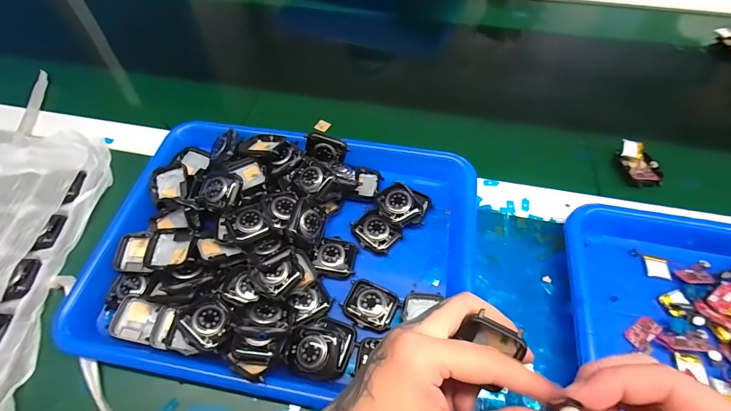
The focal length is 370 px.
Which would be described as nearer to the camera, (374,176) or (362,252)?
(362,252)

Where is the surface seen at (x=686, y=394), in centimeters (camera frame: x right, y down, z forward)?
(14.2, 8.4, 16.7)

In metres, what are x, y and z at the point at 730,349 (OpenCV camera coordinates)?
(0.283, 0.112, 0.294)

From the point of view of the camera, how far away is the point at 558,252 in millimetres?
352

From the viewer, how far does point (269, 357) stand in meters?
0.27

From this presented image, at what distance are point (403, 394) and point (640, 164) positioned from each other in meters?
0.39

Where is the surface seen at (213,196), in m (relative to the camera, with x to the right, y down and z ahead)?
(-0.144, -0.008, 0.340)

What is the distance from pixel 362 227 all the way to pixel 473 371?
0.604ft

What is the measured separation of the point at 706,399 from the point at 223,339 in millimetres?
284

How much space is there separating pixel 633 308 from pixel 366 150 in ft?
0.90

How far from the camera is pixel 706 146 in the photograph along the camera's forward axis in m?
1.19

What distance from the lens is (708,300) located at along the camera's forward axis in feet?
1.02

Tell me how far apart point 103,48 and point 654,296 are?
111.4 centimetres

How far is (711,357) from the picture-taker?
0.29 m

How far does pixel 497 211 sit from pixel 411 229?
9.3cm

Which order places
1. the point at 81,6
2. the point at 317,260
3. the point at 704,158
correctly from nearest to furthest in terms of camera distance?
the point at 317,260 → the point at 81,6 → the point at 704,158

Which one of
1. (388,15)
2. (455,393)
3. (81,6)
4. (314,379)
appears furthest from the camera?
(81,6)

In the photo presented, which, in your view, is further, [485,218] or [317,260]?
[485,218]

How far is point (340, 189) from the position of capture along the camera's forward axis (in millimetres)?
356

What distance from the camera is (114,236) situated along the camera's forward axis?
1.075ft

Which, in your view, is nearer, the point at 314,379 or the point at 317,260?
the point at 314,379

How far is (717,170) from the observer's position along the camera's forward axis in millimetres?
1167

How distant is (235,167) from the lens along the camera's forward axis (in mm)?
363
